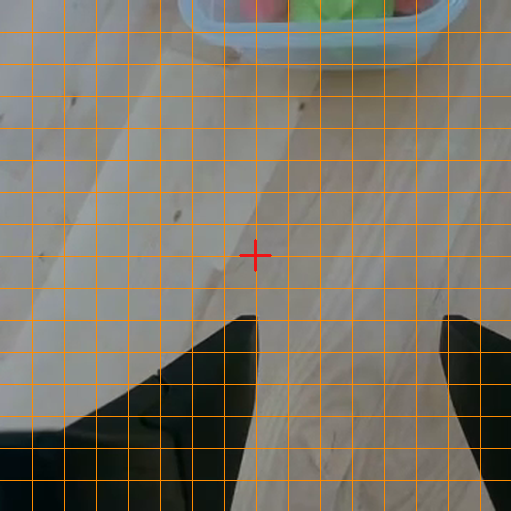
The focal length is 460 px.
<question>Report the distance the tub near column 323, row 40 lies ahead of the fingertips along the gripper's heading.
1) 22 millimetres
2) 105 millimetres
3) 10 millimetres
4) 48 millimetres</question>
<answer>2</answer>
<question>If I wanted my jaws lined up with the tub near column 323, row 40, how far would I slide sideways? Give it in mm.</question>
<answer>left by 6 millimetres</answer>
